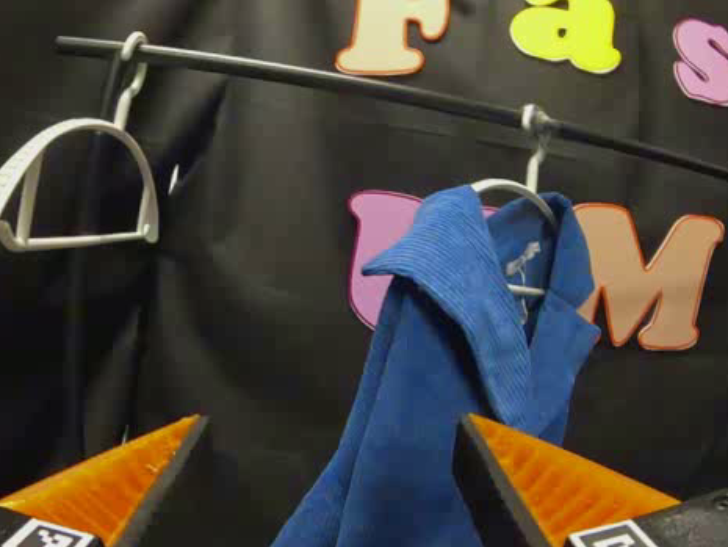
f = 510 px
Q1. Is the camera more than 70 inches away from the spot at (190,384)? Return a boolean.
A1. false

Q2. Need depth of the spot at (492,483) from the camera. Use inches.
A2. around 4.7 inches

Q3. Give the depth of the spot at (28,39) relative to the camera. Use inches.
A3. around 16.7 inches

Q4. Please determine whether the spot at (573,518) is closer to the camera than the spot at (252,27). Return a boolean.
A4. true

